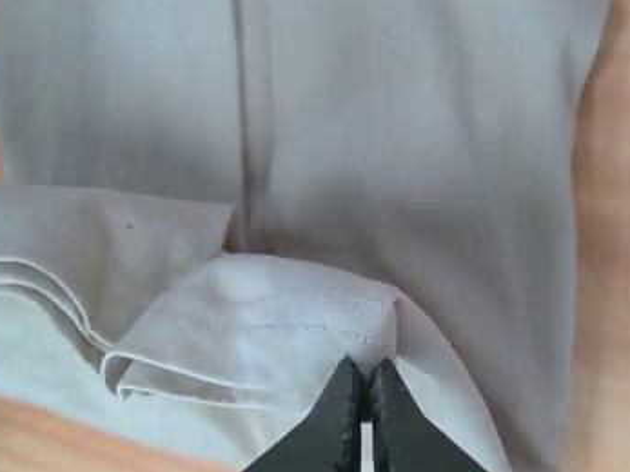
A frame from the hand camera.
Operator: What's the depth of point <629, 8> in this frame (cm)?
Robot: I'd say 19.6 centimeters.
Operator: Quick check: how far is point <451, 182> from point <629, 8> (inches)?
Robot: It's about 2.8 inches.
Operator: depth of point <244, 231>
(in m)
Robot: I'd estimate 0.254 meters.
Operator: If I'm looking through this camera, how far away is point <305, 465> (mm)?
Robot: It's 89 millimeters away.
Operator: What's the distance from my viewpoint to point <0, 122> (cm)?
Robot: It's about 29.6 centimeters away.
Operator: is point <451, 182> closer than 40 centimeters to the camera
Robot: yes
